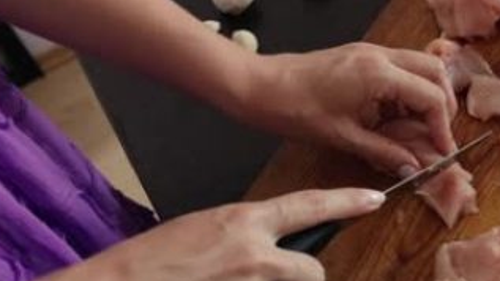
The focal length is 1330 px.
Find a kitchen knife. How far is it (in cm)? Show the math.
Position in the image: (332, 228)
Edge pixels: (281, 248), (489, 134)
Apparent span = √((489 - 281)² + (248 - 134)²) = 237 px
Actual span ≈ 13.9 cm
Depth = focal length × actual span / apparent span = 1330 × 13.9 / 237 = 78.0 cm
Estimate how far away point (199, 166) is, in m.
0.918
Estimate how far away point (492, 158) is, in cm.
87.4
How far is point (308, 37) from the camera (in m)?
0.980
